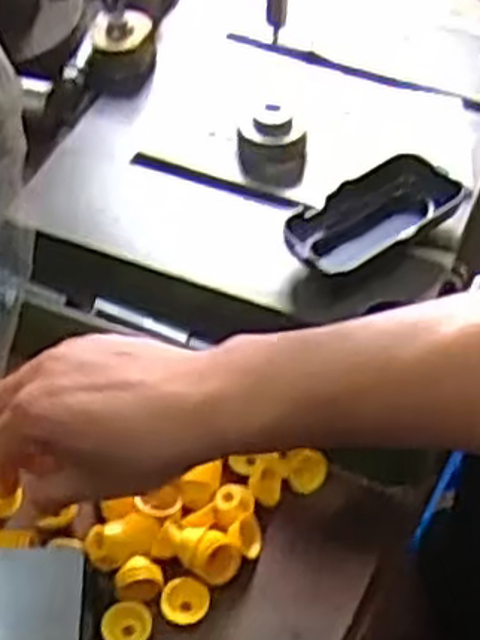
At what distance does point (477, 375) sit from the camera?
0.409 m

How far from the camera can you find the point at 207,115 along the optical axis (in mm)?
623

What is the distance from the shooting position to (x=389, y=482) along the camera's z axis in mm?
532

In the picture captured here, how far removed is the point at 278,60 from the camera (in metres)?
0.656

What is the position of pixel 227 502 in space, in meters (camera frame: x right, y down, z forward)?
(-0.007, 0.098, 0.510)

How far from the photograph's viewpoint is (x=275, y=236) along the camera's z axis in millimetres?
559

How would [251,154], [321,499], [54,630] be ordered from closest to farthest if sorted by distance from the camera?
[54,630] < [321,499] < [251,154]

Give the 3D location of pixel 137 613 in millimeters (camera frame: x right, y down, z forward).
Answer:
(-52, 149, 479)

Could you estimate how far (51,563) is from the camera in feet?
1.466

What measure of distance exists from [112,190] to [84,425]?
7.92 inches

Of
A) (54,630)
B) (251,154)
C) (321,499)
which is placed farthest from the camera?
(251,154)

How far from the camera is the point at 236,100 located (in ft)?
2.033

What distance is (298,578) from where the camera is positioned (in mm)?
495

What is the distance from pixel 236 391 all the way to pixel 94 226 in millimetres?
182

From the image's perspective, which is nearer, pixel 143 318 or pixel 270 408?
pixel 270 408

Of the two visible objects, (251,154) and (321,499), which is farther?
(251,154)

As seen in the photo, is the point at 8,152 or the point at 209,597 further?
the point at 8,152

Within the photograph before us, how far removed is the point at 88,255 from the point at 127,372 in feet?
0.456

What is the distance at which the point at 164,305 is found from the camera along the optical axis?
55.3cm

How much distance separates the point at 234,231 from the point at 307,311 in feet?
0.226

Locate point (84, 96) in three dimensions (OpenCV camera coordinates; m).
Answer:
(-0.099, -0.142, 0.640)

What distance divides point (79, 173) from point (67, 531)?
21.9 cm

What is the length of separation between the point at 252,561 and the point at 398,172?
9.52 inches
